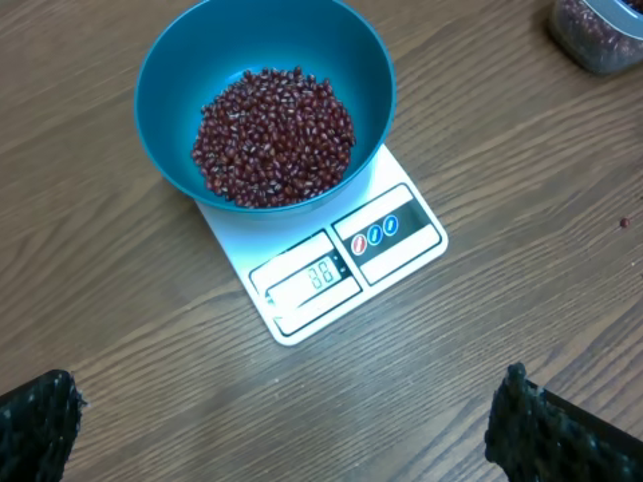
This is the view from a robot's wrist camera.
Q1. What lateral offset separates the blue bowl near column 168, row 99 from the gripper's fingertips? Use a full sentence.
A1. Centering the tool tip on the blue bowl near column 168, row 99 calls for a sideways translation of 8.7 cm left.

Q2. What lateral offset separates the white scale near column 398, row 241 from the gripper's fingertips? Use a full sentence.
A2. I need to move sideways to line up with the white scale near column 398, row 241, and the move is 8.2 cm right.

Q3. Depth estimate for the blue bowl near column 168, row 99, please. Use a full sentence.
A3. The blue bowl near column 168, row 99 appears at a camera distance of 30.9 cm.

Q4. gripper pushed 30 cm where it points... still short of the white scale near column 398, row 241? Yes or no?
A4. no

